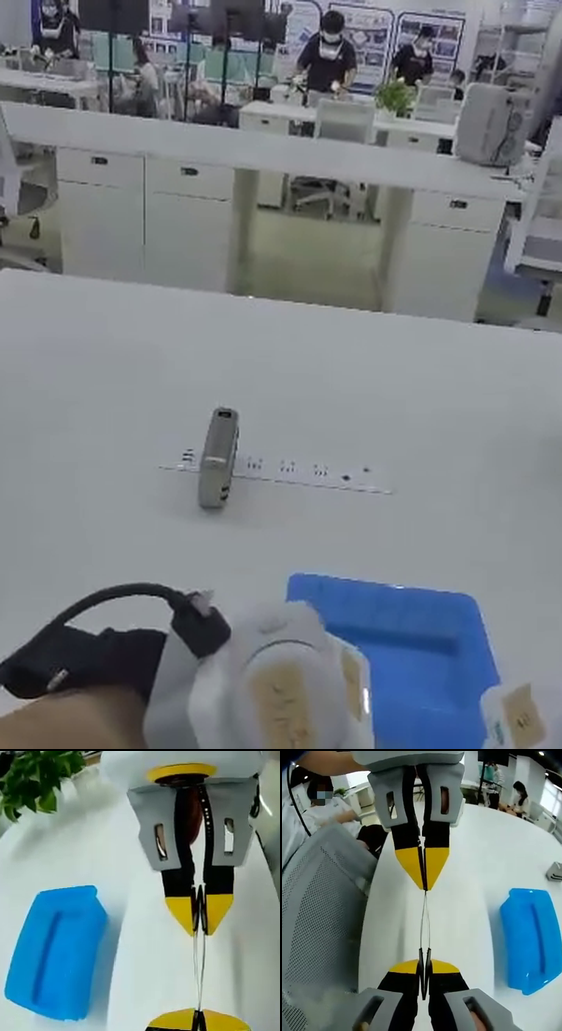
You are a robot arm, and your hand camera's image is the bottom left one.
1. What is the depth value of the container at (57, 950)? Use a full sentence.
Looking through the camera, the container at (57, 950) is about 0.274 m away.
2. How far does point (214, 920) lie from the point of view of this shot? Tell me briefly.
Measured from the camera, point (214, 920) is 0.146 m away.
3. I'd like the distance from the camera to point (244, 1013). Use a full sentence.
The distance between the camera and point (244, 1013) comes out to 0.152 m.
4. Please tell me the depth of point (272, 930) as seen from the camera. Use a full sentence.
From the look of it, point (272, 930) is 0.199 m from the camera.
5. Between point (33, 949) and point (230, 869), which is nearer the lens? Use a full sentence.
Of point (230, 869) and point (33, 949), the shallower in depth is point (230, 869).
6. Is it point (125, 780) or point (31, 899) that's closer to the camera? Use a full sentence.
Comparing point (125, 780) and point (31, 899), the smaller distance from the camera belongs to point (125, 780).
